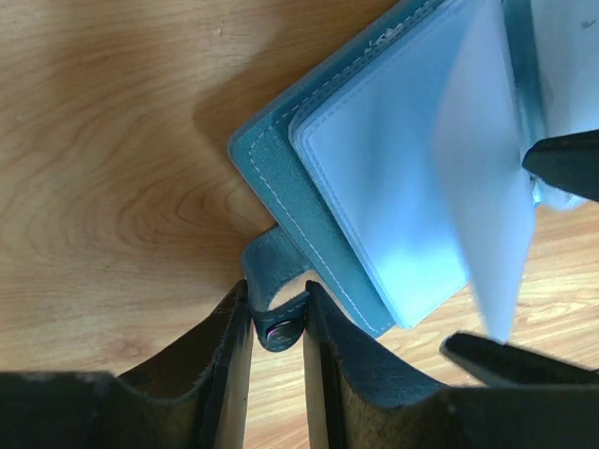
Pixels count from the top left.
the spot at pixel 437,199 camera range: 5.3 in.
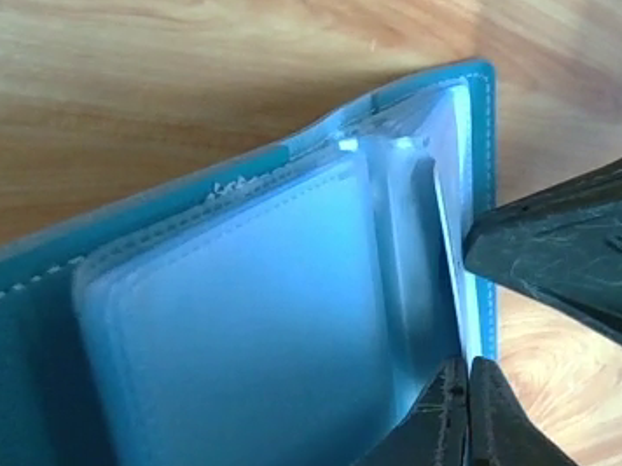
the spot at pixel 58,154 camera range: 5.1 in.
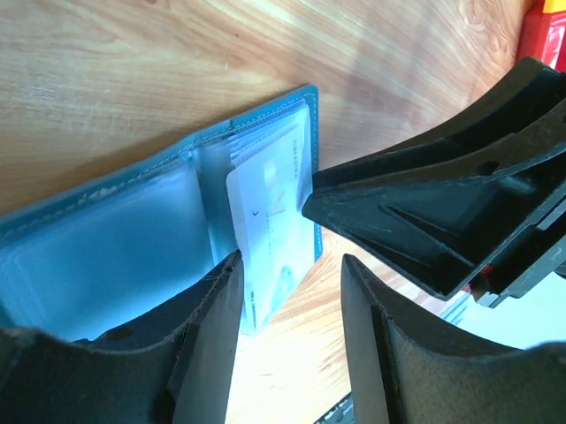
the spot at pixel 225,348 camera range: 4.0 in.
